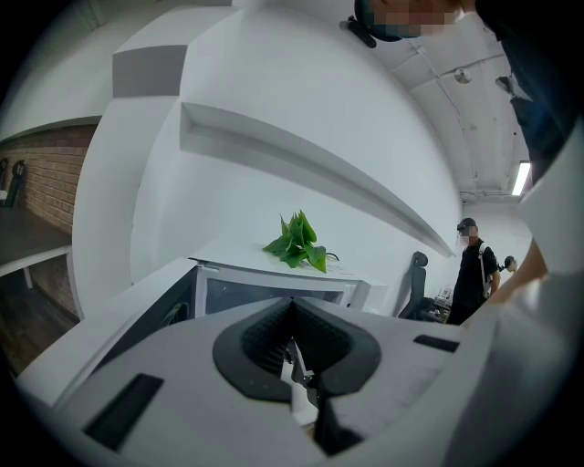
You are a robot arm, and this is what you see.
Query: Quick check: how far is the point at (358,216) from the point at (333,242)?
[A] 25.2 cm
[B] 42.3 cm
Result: A
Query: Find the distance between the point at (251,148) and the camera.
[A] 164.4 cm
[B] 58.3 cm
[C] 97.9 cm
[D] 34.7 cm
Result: B
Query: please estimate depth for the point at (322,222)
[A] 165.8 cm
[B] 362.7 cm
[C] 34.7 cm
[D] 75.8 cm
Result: D
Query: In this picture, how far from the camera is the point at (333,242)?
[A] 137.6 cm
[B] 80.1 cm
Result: B
